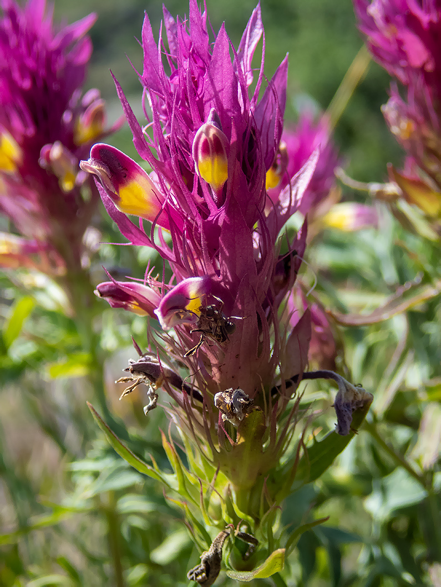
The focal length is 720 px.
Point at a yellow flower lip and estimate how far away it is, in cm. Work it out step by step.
Position in the image: (126, 184)
Edge pixels: (91, 148), (168, 225)
Size in pixels = sqrt((168 - 91)**2 + (225 - 148)**2) = 109 px
Actual size ~ 1.4 cm
Distance from the camera = focal length * actual size / size in pixels = 720 * 1.4 / 109 = 9.2 cm
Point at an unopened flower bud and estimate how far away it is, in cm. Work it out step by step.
Position in the image: (212, 153)
Edge pixels: (212, 109), (214, 191)
Size in pixels = sqrt((214 - 212)**2 + (191 - 109)**2) = 82 px
Actual size ~ 1.0 cm
Distance from the camera = focal length * actual size / size in pixels = 720 * 1.0 / 82 = 8.8 cm
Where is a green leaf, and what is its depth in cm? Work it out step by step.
Position in the image: (127, 451)
Edge pixels: (87, 404), (171, 488)
Size in pixels = sqrt((171 - 87)**2 + (488 - 404)**2) = 119 px
Actual size ~ 1.7 cm
Distance from the camera = focal length * actual size / size in pixels = 720 * 1.7 / 119 = 10.3 cm
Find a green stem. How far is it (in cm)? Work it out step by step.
Position in the image: (395, 454)
Edge pixels: (364, 421), (429, 489)
Size in pixels = sqrt((429 - 364)**2 + (489 - 421)**2) = 94 px
Actual size ~ 1.7 cm
Distance from the camera = focal length * actual size / size in pixels = 720 * 1.7 / 94 = 13.0 cm
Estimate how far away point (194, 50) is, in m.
0.096
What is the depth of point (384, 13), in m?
0.149
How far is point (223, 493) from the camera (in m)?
0.105
